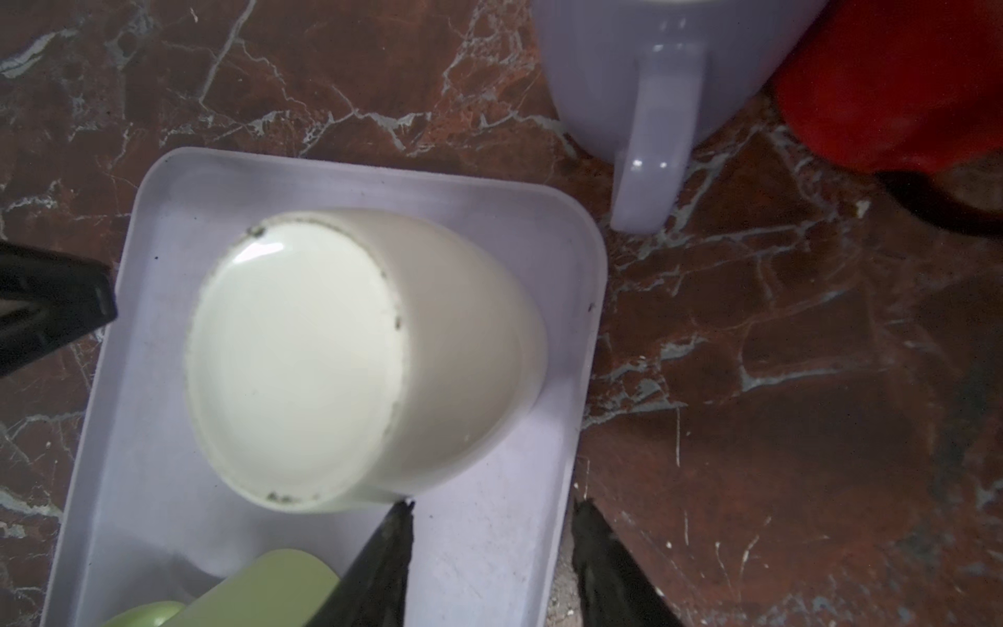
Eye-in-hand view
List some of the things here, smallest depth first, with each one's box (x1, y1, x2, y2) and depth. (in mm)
- light purple mug: [533, 0, 825, 234]; 90 mm
- light green cup: [103, 549, 339, 627]; 156 mm
- light purple tray: [42, 148, 607, 627]; 204 mm

